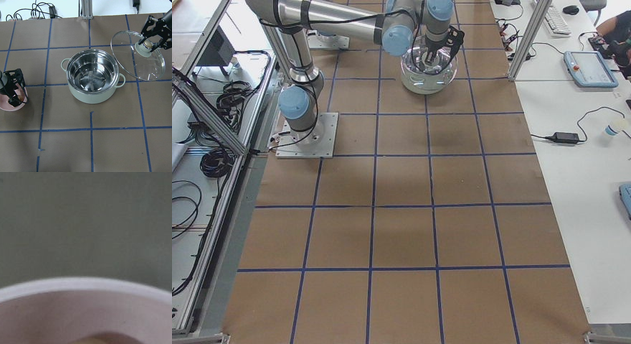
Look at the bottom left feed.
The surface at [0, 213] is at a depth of 167 millimeters.
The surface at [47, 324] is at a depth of 166 millimeters.
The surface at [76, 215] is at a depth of 172 millimeters.
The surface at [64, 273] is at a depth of 174 millimeters.
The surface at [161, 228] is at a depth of 178 millimeters.
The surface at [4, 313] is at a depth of 161 millimeters.
